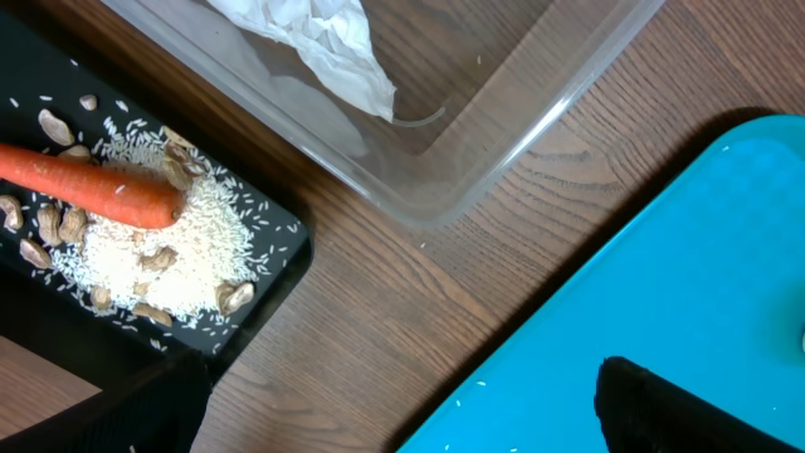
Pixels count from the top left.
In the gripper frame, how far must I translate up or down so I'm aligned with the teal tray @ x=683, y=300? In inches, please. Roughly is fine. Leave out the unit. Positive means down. +4
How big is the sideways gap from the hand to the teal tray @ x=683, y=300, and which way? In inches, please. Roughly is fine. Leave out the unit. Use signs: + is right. +8
